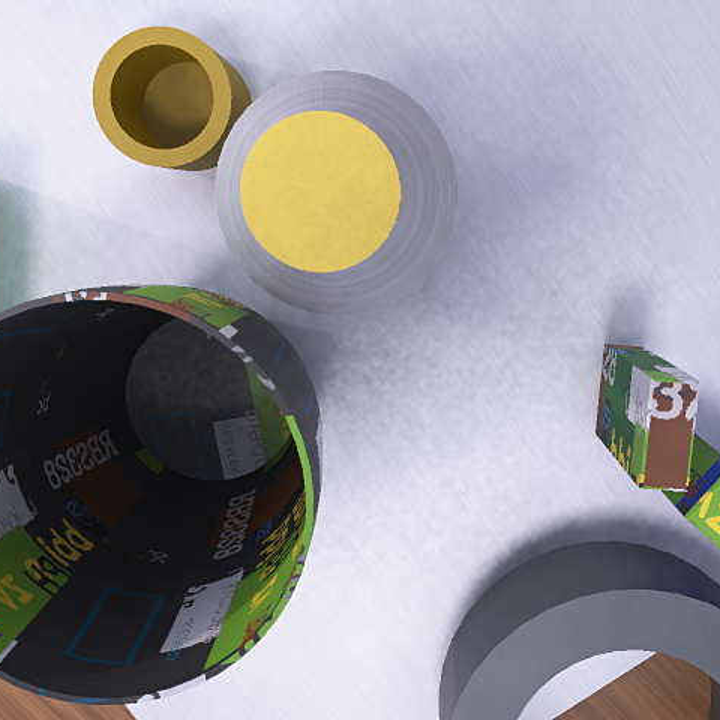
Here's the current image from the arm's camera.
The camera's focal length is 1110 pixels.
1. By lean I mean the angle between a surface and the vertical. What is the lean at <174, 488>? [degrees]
13 degrees
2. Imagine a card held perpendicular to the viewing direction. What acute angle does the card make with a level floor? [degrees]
8 degrees
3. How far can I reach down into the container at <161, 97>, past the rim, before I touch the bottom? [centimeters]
3.8cm
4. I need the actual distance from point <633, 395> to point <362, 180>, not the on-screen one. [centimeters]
13.5cm
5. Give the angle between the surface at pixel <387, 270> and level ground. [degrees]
64 degrees
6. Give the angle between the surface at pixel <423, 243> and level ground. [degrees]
64 degrees
